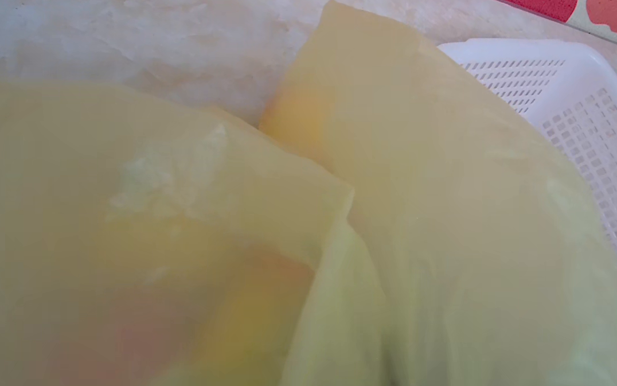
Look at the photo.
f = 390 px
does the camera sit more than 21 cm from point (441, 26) Yes
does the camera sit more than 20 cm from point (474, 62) Yes
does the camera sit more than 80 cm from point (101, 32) No
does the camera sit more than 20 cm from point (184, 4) Yes
